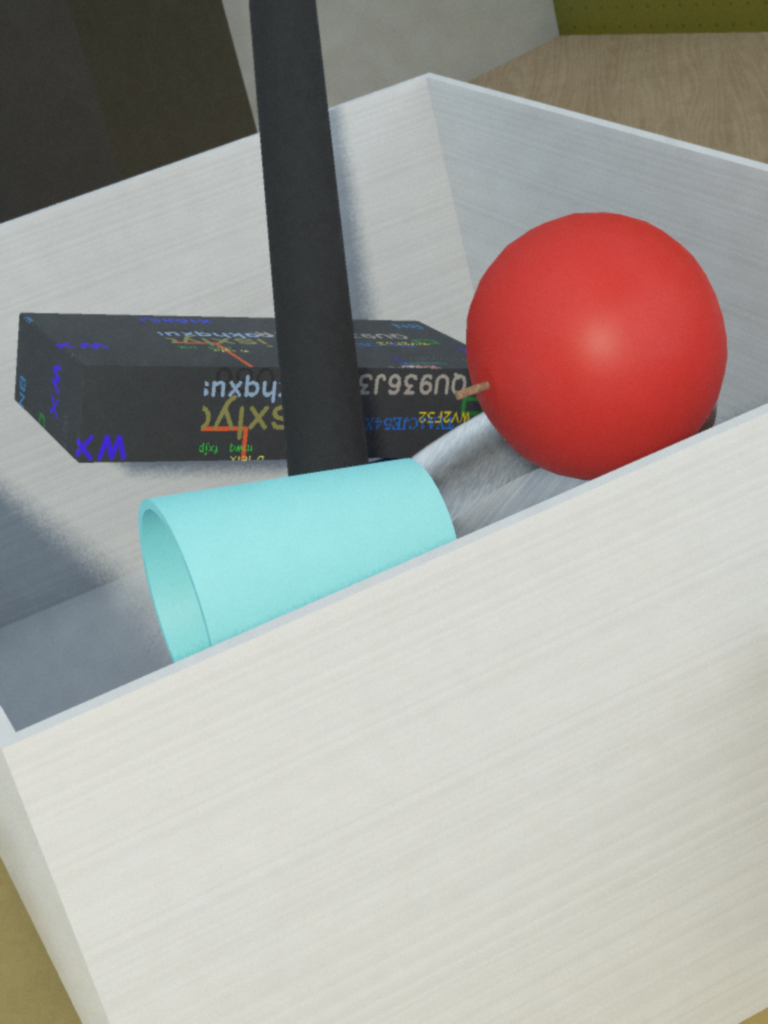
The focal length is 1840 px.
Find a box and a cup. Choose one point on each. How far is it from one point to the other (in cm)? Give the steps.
Box: at (221, 386), depth: about 65.7 cm
Cup: at (280, 545), depth: about 49.8 cm
Offset across the image: about 6.2 cm
Depth offset = 65.7 - 49.8 = 15.9 cm
Total distance = sqrt(offset across the image^2 + depth offset^2) = sqrt(6.2^2 + 15.9^2) = 17.1 cm
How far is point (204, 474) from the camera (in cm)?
81.8
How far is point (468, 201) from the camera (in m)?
0.810
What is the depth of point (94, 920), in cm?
40.1
